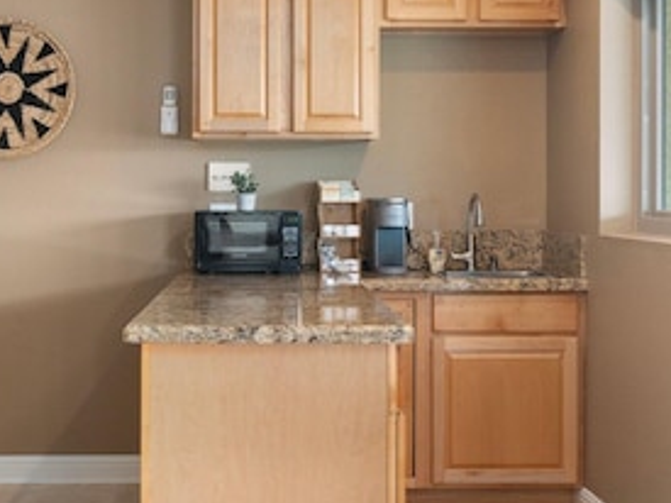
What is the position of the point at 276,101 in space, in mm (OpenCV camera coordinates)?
(-235, -601, 4265)

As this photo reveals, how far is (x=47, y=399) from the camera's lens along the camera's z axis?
462 centimetres

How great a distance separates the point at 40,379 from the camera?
4.62 m

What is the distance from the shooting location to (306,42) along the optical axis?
13.9 ft

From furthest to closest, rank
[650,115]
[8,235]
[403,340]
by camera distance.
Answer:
[8,235]
[650,115]
[403,340]

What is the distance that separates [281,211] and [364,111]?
549mm

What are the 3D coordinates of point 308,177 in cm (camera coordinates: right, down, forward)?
(-12, -32, 464)

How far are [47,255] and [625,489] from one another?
2503 millimetres

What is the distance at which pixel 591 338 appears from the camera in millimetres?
4141

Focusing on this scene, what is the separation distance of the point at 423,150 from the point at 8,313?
192 cm

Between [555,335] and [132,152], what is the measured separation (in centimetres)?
191

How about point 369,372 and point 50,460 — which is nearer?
point 369,372

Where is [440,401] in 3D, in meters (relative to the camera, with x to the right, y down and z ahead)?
(0.40, 0.57, 4.20)

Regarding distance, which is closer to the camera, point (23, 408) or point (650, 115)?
point (650, 115)

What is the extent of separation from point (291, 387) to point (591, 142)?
197 centimetres

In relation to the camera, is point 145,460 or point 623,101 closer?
point 145,460

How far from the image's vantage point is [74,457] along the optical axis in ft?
15.2

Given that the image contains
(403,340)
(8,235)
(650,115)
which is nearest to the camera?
(403,340)

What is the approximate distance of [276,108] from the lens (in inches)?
168

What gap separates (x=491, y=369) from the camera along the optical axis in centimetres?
420

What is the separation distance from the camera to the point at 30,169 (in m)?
4.56

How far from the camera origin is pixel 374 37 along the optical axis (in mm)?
4287

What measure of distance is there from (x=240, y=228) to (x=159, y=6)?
106 cm
